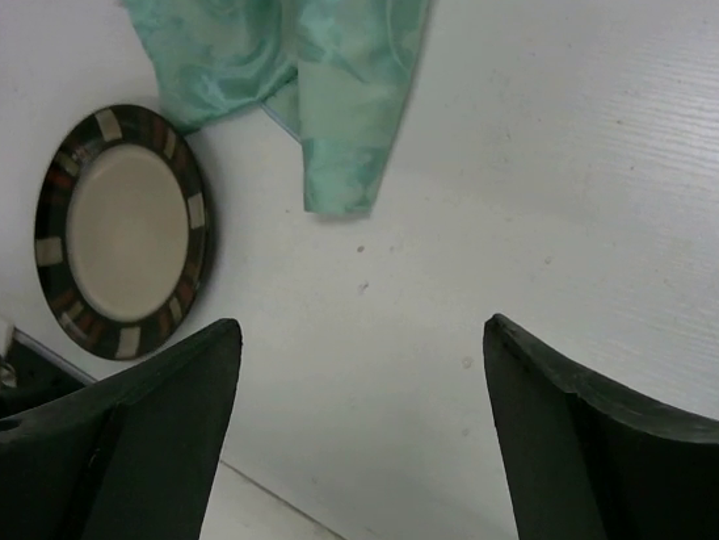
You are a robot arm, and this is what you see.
The spot at pixel (374, 116) is at a depth of 36 centimeters.
Of the two, the plate at (122, 230) and the spot at pixel (676, 86), the one nearest the camera is the spot at pixel (676, 86).
Measured from the camera, the farther of the spot at pixel (598, 522) and the spot at pixel (263, 135) is the spot at pixel (263, 135).
The spot at pixel (260, 305) and the spot at pixel (451, 159) differ in depth, and the closer of them is the spot at pixel (451, 159).
Going straight from the spot at pixel (451, 159) to the spot at pixel (598, 522) covers 29 centimeters.
In the real scene, the plate at (122, 230) and the spot at pixel (263, 135) are separated by 17 centimeters, point to point.
